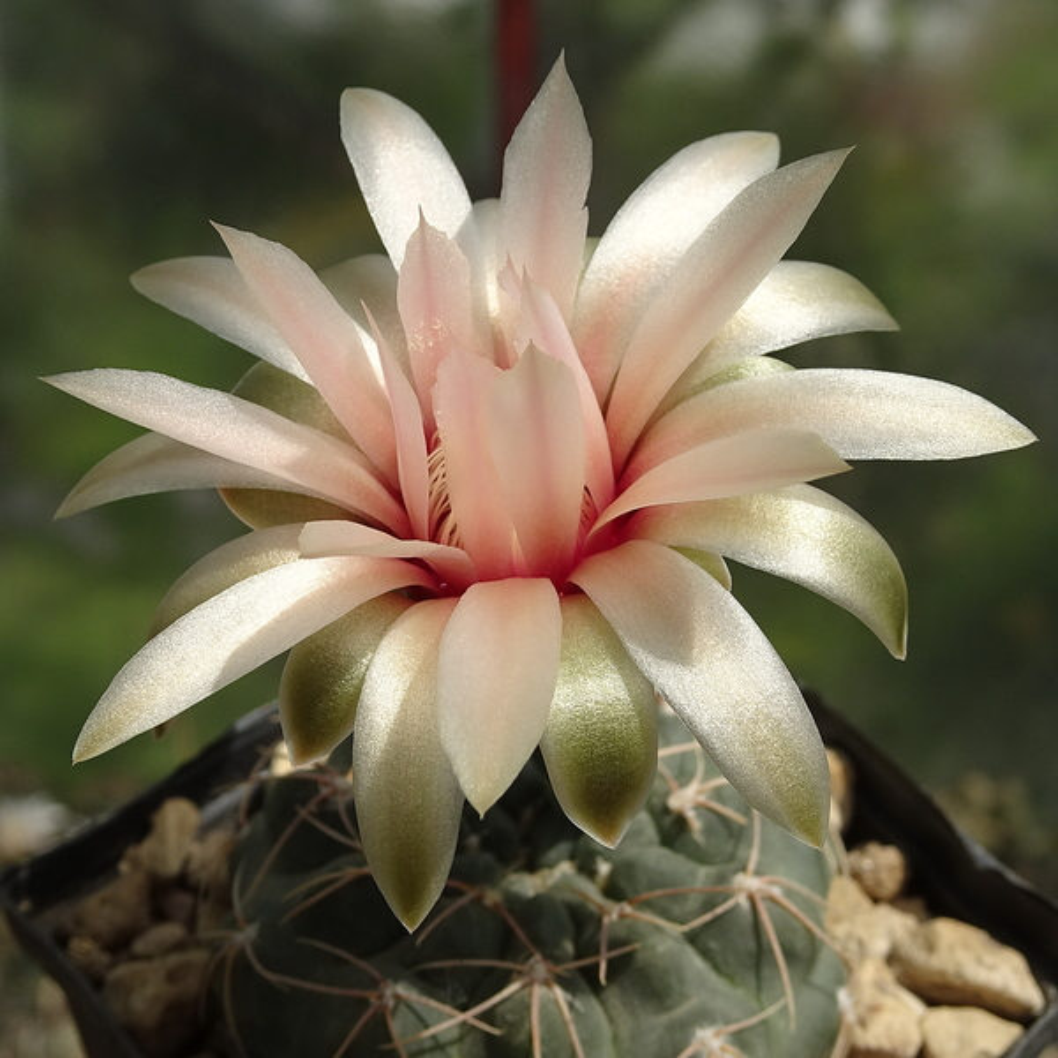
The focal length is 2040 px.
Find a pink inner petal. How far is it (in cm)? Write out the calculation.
Location: (563, 350)
Edges: (528, 277), (612, 498)
Span in pixels = √((612 - 528)² + (498 - 277)²) = 236 px
Real span ≈ 1.3 cm
Distance from the camera = focal length · real span / span in pixels = 2040 · 1.3 / 236 = 11.2 cm
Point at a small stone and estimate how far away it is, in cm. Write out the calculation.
Location: (965, 970)
Edges: (896, 944), (1043, 998)
Span in pixels = √((1043 - 896)² + (998 - 944)²) = 157 px
Real span ≈ 1.2 cm
Distance from the camera = focal length · real span / span in pixels = 2040 · 1.2 / 157 = 15.6 cm
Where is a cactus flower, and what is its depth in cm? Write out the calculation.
Location: (522, 478)
Edges: (85, 725), (953, 387)
Span in pixels = √((953 - 85)² + (725 - 387)²) = 931 px
Real span ≈ 5.4 cm
Distance from the camera = focal length · real span / span in pixels = 2040 · 5.4 / 931 = 11.8 cm
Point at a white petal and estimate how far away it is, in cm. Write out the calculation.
Location: (841, 415)
Edges: (662, 418), (1032, 436)
Span in pixels = √((1032 - 662)² + (436 - 418)²) = 370 px
Real span ≈ 2.1 cm
Distance from the camera = focal length · real span / span in pixels = 2040 · 2.1 / 370 = 11.6 cm
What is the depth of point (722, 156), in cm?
13.1
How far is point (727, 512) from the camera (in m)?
0.118
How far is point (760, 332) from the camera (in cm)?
12.8
